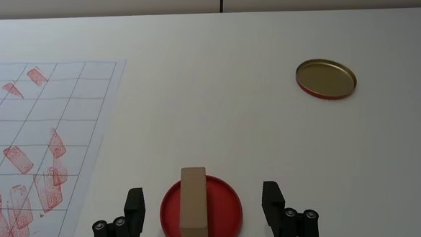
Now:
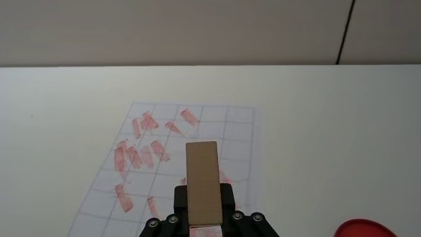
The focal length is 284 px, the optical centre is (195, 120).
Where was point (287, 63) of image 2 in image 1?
[166, 14]
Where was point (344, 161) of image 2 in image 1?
[206, 113]
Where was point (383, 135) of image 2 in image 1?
[253, 83]
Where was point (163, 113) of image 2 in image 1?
[4, 73]
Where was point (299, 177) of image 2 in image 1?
[151, 135]
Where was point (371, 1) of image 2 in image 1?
out of view
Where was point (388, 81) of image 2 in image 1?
[269, 29]
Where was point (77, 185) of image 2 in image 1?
out of view
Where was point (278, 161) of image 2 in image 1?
[130, 118]
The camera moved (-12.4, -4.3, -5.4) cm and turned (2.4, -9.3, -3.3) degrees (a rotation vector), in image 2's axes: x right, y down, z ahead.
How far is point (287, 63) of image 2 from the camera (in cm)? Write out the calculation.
Same point in image 1: (166, 14)
Lens distortion: small
Corrected for the turn = (166, 14) rotated by (-2.4, 9.3, 3.3) degrees = (218, 27)
Disparity in x = 218 - 287 = -69 px
Pixels from centre = 218 - 195 = 23 px
Depth = (focal length * move right - pixels from centre * move ahead) / disparity = (284 * (-12.4) - 23 * (-5.4)) / (-69) = (-3521.6 - (-124.2)) / (-69) = -3397.4 / (-69) = 49.2 cm
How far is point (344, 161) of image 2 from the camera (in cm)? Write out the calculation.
Same point in image 1: (206, 113)
Lens distortion: small
Corrected for the turn = (206, 113) rotated by (-2.4, 9.3, 3.3) degrees = (253, 127)
Disparity in x = 253 - 344 = -91 px
Pixels from centre = 253 - 195 = 58 px
Depth = (focal length * move right - pixels from centre * move ahead) / disparity = (284 * (-12.4) - 58 * (-5.4)) / (-91) = (-3521.6 - (-313.2)) / (-91) = -3208.4 / (-91) = 35.3 cm
